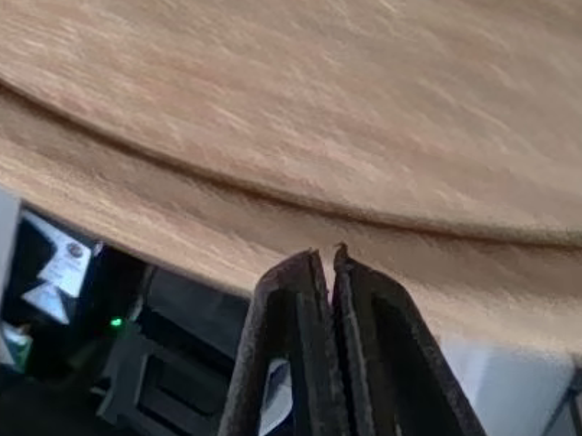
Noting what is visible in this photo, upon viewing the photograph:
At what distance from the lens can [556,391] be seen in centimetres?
59.9

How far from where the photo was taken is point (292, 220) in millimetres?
153

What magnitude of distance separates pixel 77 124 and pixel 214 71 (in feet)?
0.111

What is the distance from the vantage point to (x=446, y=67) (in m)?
0.134

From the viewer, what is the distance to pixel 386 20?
0.443 ft

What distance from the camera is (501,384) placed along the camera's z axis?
572 mm

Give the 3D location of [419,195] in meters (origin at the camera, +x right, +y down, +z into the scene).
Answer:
(0.019, -0.003, 0.144)

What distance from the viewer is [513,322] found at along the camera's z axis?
13.9 centimetres

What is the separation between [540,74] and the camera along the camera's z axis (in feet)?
0.422

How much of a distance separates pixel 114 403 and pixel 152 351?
0.057 meters

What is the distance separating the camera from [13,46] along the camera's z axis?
0.546 feet

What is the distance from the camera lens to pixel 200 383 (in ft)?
2.461

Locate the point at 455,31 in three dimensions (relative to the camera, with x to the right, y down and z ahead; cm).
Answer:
(2.2, -2.5, 13.1)

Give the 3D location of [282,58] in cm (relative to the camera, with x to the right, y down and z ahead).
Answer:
(-0.2, -2.4, 14.5)
